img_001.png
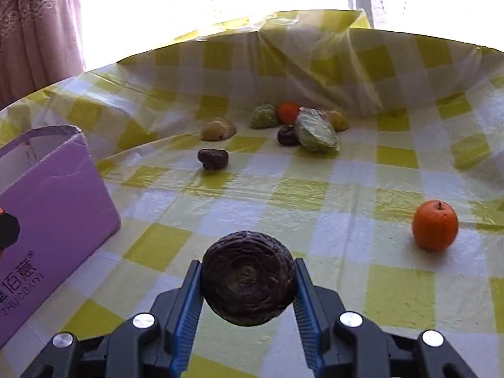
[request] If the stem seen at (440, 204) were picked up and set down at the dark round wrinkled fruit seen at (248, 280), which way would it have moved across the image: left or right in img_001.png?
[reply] left
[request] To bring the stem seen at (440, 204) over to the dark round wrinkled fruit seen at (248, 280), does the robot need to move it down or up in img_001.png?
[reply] down
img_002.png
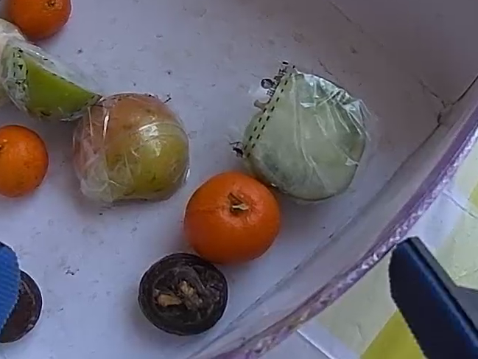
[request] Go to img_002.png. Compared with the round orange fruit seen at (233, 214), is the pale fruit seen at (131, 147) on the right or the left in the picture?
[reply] left
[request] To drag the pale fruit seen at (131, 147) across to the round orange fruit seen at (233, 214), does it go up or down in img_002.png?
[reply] down
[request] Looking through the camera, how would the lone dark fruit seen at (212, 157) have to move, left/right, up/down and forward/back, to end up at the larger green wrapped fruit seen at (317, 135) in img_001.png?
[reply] 137 mm right; 28 mm up; 15 mm back
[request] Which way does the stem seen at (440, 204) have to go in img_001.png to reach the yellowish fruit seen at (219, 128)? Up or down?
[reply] up
